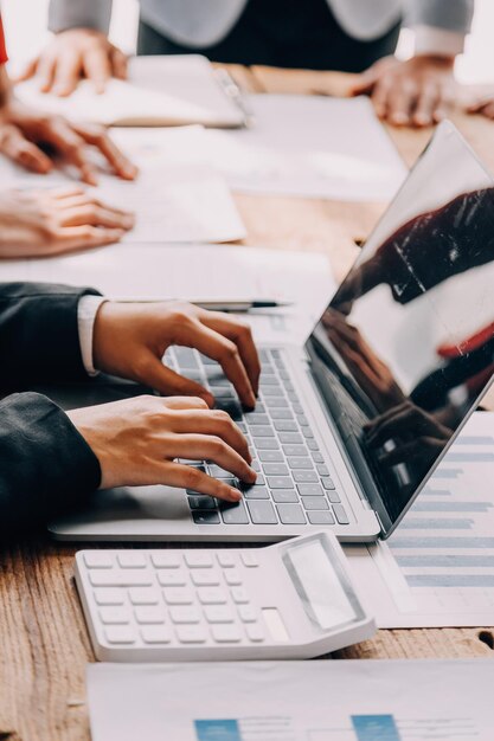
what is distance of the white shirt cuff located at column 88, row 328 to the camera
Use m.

1.166

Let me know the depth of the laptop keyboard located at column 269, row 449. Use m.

1.101

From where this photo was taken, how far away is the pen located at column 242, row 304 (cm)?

128.8

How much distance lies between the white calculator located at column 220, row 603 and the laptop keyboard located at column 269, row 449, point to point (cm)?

17.8

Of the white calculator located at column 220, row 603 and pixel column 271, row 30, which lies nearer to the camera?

white calculator located at column 220, row 603

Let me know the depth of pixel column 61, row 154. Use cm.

150.8

